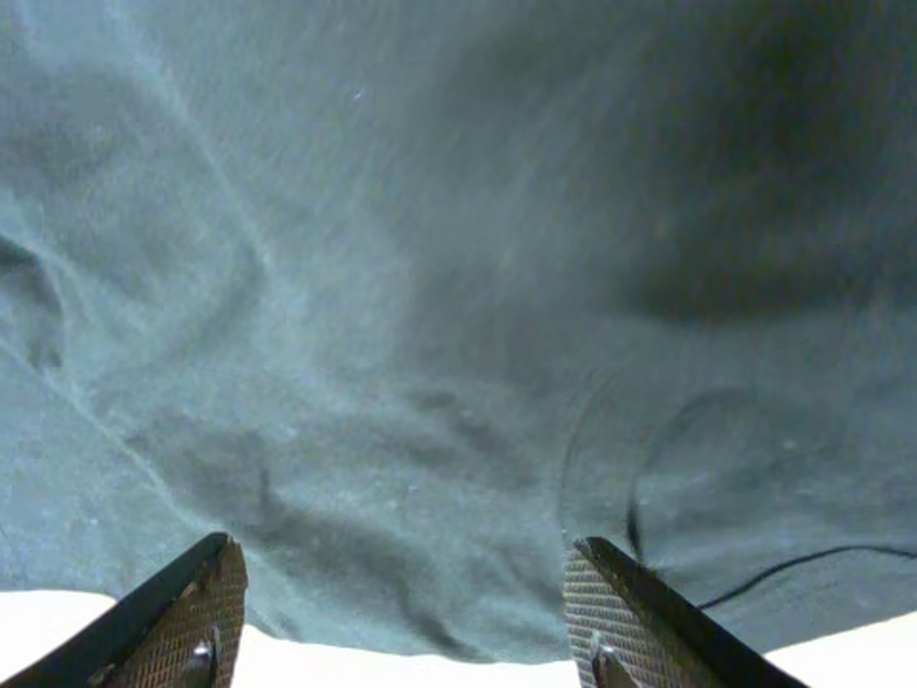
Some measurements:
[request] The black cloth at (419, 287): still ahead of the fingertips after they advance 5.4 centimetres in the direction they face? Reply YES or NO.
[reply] YES
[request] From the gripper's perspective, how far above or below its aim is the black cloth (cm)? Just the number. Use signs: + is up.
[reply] +1.5
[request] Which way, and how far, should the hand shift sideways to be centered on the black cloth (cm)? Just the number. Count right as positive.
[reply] +0.4
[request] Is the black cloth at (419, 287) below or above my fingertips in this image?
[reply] above
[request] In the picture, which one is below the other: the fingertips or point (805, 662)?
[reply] point (805, 662)
